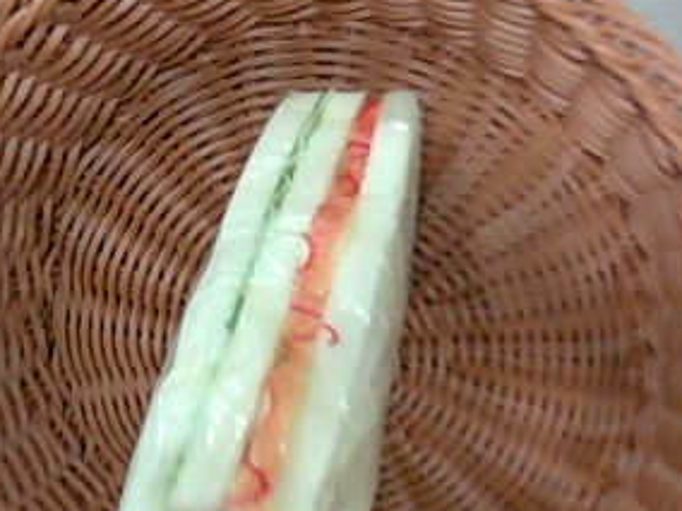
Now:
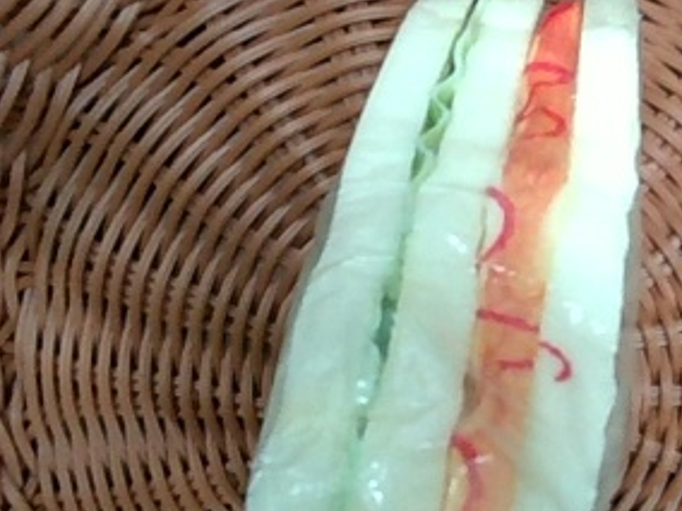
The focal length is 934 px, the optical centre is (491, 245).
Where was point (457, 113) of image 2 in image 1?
[295, 181]
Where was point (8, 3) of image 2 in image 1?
[32, 109]
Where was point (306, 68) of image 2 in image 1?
[223, 138]
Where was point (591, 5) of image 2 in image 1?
[387, 104]
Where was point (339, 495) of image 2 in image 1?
[195, 410]
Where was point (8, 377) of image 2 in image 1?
[50, 341]
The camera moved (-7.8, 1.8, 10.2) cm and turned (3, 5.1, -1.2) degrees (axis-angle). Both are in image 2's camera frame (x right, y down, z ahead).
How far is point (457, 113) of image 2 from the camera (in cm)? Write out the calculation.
Same point in image 1: (295, 181)
Lens distortion: small
With the camera's turn undone = (295, 181) rotated by (-3, -5.1, 1.2) degrees = (208, 224)
Disparity in x = 208 − 457 = -249 px
Pixels from centre = 208 − 491 = -283 px
Depth = (focal length × move right − pixels from centre × move ahead) ÷ disparity = (934 × (-7.8) − (-283) × 10.2) ÷ (-249) = (-7285.2 − (-2886.6)) ÷ (-249) = -4398.6 ÷ (-249) = 17.7 cm
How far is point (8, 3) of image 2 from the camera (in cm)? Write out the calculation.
Same point in image 1: (32, 109)
Lens distortion: small
With the camera's turn undone = (32, 109) rotated by (-3, -5.1, 1.2) degrees = (-70, 142)
Disparity in y = 142 − 3 = 139 px
Pixels from centre = 142 − 245 = -103 px
Depth = (focal length × move down − pixels from centre × move ahead) ÷ disparity = (934 × 1.8 − (-103) × 10.2) ÷ 139 = (1681.2 − (-1050.6)) ÷ 139 = 2731.8 ÷ 139 = 19.7 cm
